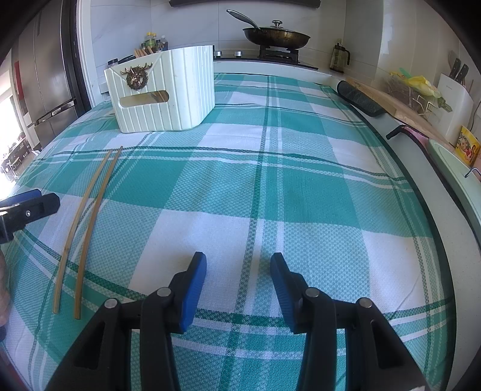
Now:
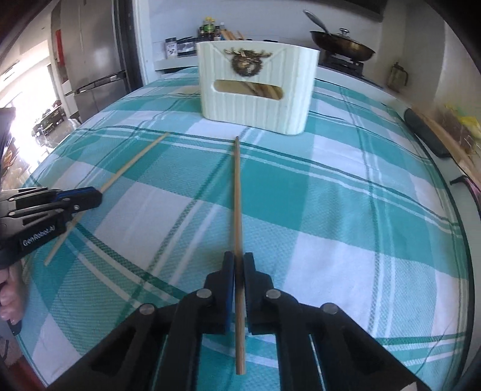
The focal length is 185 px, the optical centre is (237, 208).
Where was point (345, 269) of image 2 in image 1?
[205, 237]
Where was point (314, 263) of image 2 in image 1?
[172, 234]
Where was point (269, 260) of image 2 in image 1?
[133, 235]
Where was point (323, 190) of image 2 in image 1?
[199, 169]
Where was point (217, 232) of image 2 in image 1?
[103, 219]
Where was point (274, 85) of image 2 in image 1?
[160, 90]
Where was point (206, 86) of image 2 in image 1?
[116, 105]
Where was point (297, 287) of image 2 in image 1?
[152, 257]
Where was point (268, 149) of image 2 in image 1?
[159, 147]
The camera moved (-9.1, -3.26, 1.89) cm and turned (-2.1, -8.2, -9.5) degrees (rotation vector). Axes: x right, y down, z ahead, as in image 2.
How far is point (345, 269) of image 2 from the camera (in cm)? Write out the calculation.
Match in image 1: (205, 237)
Lens distortion: too large to triangulate
Depth ≈ 12.0 cm
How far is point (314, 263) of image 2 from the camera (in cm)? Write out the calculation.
Match in image 1: (172, 234)
Lens distortion: too large to triangulate
Depth ≈ 12.5 cm
